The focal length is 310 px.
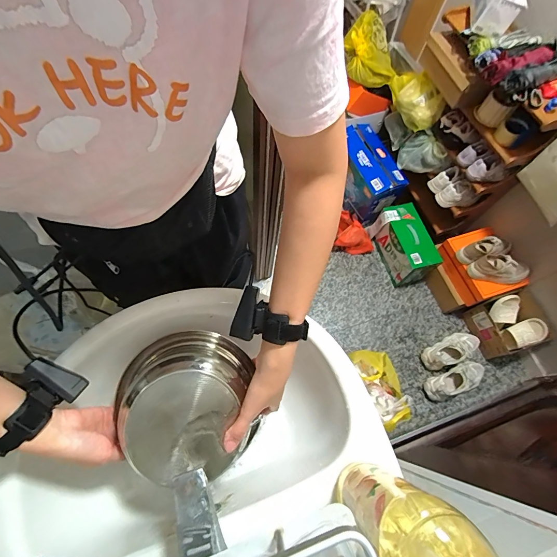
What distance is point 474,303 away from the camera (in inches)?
56.06

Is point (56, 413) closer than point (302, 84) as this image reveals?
No

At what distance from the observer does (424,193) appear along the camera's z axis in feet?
5.01

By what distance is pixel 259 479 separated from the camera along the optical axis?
1.676ft

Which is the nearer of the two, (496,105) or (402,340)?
(496,105)

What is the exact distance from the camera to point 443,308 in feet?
5.11

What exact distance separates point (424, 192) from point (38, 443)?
1.65 metres

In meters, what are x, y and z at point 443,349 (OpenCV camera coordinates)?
(0.749, 0.323, 1.435)

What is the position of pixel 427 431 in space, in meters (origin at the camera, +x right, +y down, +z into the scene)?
(0.661, 0.680, 1.406)

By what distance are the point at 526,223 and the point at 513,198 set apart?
0.11m

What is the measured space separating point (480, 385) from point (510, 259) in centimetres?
60.2

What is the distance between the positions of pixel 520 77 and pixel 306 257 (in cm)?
111.4

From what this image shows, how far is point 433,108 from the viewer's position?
1310mm

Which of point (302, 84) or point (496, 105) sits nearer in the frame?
point (302, 84)

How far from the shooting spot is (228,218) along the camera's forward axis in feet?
1.94

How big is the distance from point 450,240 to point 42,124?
1551 millimetres

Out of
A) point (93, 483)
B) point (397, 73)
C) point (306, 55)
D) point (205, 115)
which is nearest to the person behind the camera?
point (306, 55)

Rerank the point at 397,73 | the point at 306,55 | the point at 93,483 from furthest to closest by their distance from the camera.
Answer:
the point at 397,73 → the point at 93,483 → the point at 306,55

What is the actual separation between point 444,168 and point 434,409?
1.06 metres

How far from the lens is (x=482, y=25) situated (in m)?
1.05

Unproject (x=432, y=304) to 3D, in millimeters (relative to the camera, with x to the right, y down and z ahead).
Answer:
(768, 132, 1579)

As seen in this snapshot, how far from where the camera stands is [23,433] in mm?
342

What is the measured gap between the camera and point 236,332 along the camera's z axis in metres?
0.40
